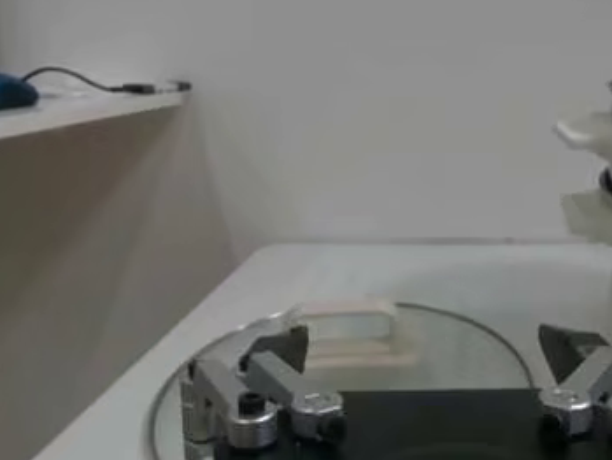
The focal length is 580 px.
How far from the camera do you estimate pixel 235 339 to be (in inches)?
21.97

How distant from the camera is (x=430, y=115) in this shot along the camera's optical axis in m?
0.70

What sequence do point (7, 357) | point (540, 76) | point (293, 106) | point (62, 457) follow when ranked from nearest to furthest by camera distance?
1. point (62, 457)
2. point (540, 76)
3. point (293, 106)
4. point (7, 357)

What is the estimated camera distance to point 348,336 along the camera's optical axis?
0.44 m

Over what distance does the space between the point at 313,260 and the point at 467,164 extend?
229 mm

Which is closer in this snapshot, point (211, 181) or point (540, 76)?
point (540, 76)

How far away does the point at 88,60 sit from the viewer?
80.8 centimetres

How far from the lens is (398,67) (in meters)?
0.70

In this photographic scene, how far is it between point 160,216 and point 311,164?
23.2cm

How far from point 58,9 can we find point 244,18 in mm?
256

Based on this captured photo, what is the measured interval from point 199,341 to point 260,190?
280mm

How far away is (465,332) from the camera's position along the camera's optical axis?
50.9cm

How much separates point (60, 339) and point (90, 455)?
0.56 metres

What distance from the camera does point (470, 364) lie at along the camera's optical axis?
46.1cm

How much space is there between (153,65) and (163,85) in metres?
0.05

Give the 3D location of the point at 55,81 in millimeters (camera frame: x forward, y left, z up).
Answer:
(805, 326, 196)

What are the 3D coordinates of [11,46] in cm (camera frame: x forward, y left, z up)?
(83.2, 39.4, 24.9)

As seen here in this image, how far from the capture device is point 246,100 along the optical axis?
0.76 metres

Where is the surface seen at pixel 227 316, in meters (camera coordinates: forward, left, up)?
(0.607, 0.077, -0.087)

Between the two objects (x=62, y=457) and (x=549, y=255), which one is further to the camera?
(x=549, y=255)

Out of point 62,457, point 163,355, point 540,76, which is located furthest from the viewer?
point 540,76

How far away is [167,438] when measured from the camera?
431 millimetres

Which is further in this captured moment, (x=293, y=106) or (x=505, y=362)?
(x=293, y=106)
